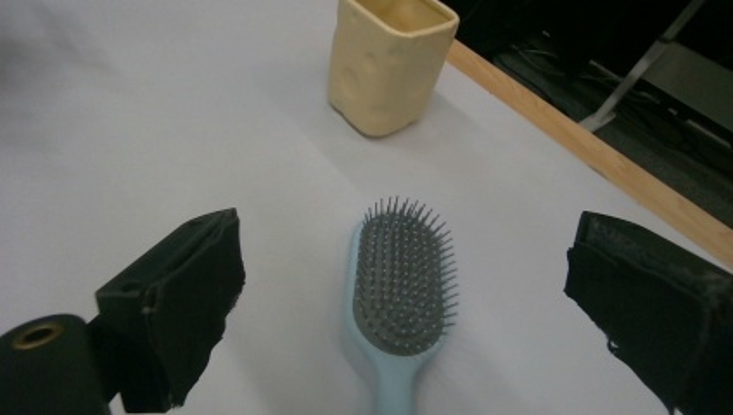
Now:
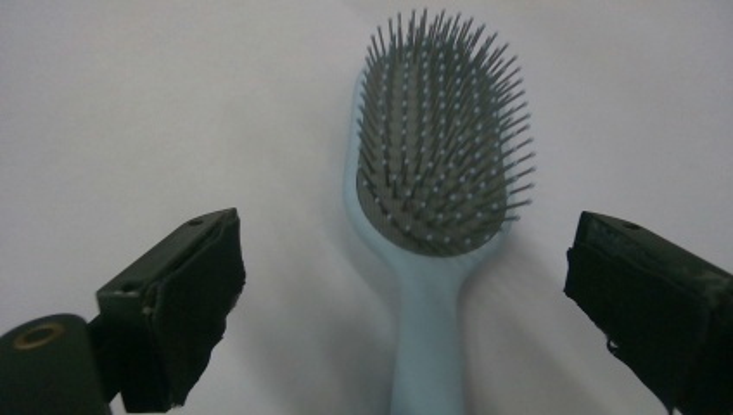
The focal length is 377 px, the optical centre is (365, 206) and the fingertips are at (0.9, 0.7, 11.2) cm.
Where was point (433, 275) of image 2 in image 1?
[398, 368]
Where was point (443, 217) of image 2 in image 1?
[405, 331]
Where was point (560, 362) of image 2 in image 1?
out of view
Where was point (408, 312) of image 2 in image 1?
[382, 391]
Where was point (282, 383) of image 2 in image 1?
out of view
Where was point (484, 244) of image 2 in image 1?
[429, 349]
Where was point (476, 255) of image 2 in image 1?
[424, 355]
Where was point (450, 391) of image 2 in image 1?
out of view
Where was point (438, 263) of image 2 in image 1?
[401, 359]
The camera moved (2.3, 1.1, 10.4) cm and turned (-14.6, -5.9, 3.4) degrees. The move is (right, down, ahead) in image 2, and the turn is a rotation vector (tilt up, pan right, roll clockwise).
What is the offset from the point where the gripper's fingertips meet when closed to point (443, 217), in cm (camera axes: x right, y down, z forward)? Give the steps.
Same point in image 1: (405, 331)
Lens distortion: small, but the shift is too small to rely on once the turn is undone
Depth ≈ 14.1 cm
Right of the camera = (x − centre x) × depth / focal length = (443 − 365) × 14.1 / 377 = 2.9 cm
Down from the camera = (y − centre y) × depth / focal length = (217 − 206) × 14.1 / 377 = 0.4 cm
From the fingertips = (right, down, depth) − fingertips = (2.9, 0.4, 14.1) − (0.9, 0.7, 11.2) = (2.0, -0.3, 2.9) cm
Between the fingers? no
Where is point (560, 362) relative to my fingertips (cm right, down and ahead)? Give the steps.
Same point in image 1: out of view, so can't triangulate
Depth ≈ 14.8 cm
Right of the camera = (x − centre x) × depth / focal length = (560 − 365) × 14.8 / 377 = 7.7 cm
Down from the camera = (y − centre y) × depth / focal length = (362 − 206) × 14.8 / 377 = 6.1 cm
From the fingertips = (right, down, depth) − fingertips = (7.7, 6.1, 14.8) − (0.9, 0.7, 11.2) = (6.8, 5.4, 3.6) cm
Between the fingers? no
